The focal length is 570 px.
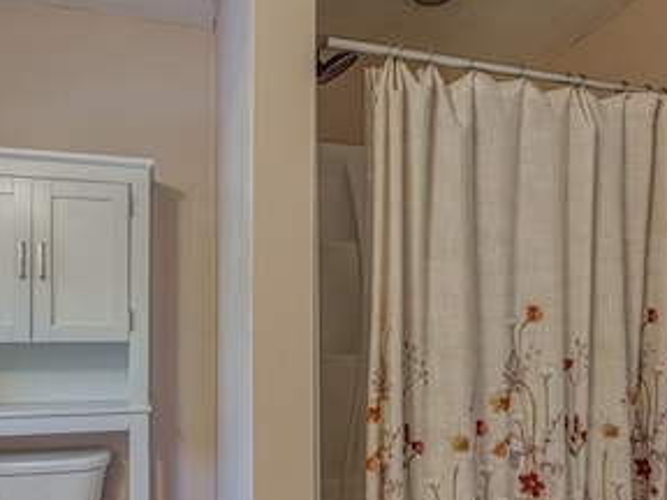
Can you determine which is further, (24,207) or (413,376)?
(24,207)

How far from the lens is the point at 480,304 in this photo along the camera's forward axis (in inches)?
56.2

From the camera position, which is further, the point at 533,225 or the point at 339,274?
the point at 339,274

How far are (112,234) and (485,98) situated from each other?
3.91ft

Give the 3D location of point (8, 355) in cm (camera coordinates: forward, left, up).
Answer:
(192, 111, -37)

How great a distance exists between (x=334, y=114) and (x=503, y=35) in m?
0.72

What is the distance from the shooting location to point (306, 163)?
118 cm

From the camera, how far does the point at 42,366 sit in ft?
6.36

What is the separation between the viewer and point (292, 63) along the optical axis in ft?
3.93

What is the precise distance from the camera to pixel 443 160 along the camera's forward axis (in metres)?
1.43

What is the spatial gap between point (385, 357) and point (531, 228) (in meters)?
0.51

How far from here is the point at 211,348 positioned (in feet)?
6.83

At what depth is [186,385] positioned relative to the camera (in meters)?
2.04

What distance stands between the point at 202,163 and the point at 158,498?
1.23 meters

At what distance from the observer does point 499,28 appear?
2305 mm

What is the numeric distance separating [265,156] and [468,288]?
1.95ft

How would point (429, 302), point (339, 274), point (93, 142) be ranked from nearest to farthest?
point (429, 302)
point (339, 274)
point (93, 142)

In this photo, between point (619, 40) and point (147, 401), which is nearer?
point (147, 401)

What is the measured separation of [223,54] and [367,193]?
79 cm

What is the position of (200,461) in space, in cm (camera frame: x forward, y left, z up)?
(200, 49, -78)

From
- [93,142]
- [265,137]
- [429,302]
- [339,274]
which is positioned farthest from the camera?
[93,142]

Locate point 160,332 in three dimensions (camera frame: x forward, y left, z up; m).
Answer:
(2.05, 0.63, -0.31)

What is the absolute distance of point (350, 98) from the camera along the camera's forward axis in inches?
98.1
